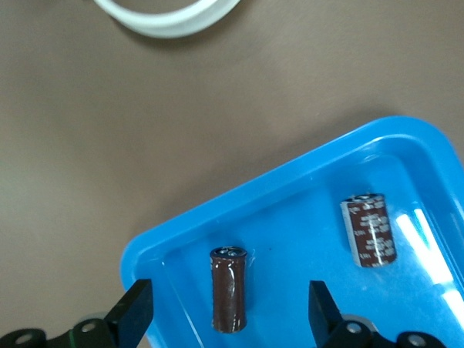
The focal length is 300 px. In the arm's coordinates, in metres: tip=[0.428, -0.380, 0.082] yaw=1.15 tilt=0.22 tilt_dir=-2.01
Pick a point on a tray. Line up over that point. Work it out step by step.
Tray: pixel (283, 215)
Spot straight below the gripper: (258, 254)
Offset right in the picture ≈ 0.021 m
Offset up in the picture ≈ 0.032 m
Picture right, in the arm's axes = (cos(yaw), sin(yaw)) = (cos(1.15), sin(1.15)) = (0.408, 0.913)
Picture up, in the arm's axes = (-sin(yaw), cos(yaw)) = (-0.913, 0.408)
Move = offset right * picture right + offset up * picture up = 0.021 * (0.408, 0.913) + 0.032 * (-0.913, 0.408) = (-0.021, 0.032) m
Goal = tip + move = (0.428, -0.380) + (-0.021, 0.032) = (0.407, -0.348) m
Length of the move = sqrt((-0.021)^2 + 0.032^2) = 0.038 m
Lined up before the move (within 0.02 m)? 0.038 >= 0.02, so no
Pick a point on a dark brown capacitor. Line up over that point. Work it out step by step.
Dark brown capacitor: pixel (226, 259)
Spot straight below the gripper: (258, 254)
Offset right in the picture ≈ -0.018 m
Offset up in the picture ≈ 0.004 m
Picture right, in the arm's axes = (cos(yaw), sin(yaw)) = (cos(1.15), sin(1.15)) = (0.408, 0.913)
Picture up, in the arm's axes = (-sin(yaw), cos(yaw)) = (-0.913, 0.408)
Move = offset right * picture right + offset up * picture up = -0.018 * (0.408, 0.913) + 0.004 * (-0.913, 0.408) = (-0.011, -0.015) m
Goal = tip + move = (0.428, -0.380) + (-0.011, -0.015) = (0.417, -0.395) m
Length of the move = sqrt((-0.011)^2 + (-0.015)^2) = 0.019 m
Lined up before the move (within 0.02 m)? 0.019 < 0.02, so yes
